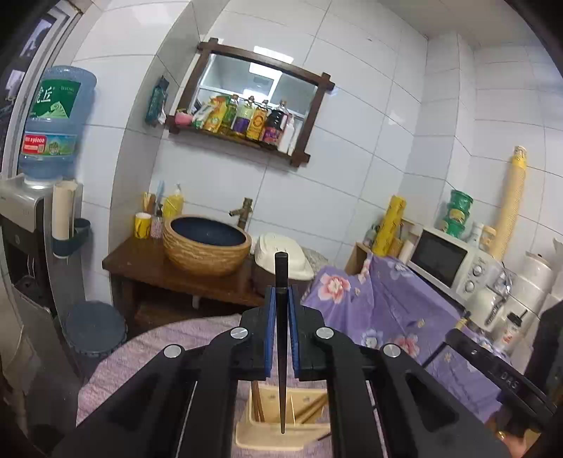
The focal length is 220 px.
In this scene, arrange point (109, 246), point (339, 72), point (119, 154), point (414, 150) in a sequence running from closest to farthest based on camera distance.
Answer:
point (119, 154) < point (109, 246) < point (339, 72) < point (414, 150)

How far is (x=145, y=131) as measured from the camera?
2.277ft

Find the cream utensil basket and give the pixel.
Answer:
(267,435)

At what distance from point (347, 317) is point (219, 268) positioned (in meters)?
0.556

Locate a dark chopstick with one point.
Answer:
(281, 338)

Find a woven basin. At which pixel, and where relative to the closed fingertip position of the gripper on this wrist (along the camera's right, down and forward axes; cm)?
(208, 247), offset (-25.4, 0.2, 58.5)

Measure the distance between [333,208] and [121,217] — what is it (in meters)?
1.108

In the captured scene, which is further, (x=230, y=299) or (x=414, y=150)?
(x=414, y=150)

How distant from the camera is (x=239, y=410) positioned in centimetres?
32.6

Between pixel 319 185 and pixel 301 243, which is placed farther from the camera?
pixel 301 243

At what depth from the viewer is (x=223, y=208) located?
43.46 inches

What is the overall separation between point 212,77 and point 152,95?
16.30 inches

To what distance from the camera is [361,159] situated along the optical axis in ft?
3.859

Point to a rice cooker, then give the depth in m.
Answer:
(299, 263), 0.760 m

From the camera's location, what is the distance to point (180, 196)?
0.990 metres

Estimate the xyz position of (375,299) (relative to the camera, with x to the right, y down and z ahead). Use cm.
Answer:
(49.2, 32.8, 102.3)

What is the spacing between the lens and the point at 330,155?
1133 mm

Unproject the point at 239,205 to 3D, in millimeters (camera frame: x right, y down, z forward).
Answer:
(-222, -165, 1119)

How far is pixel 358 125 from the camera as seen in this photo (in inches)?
43.38

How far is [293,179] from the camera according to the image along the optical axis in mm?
1137

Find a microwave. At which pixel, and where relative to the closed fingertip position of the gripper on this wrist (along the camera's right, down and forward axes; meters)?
[453,264], offset (0.768, 0.088, 0.604)

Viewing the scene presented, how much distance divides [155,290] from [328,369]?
1.080m

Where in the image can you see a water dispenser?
(45, 148)
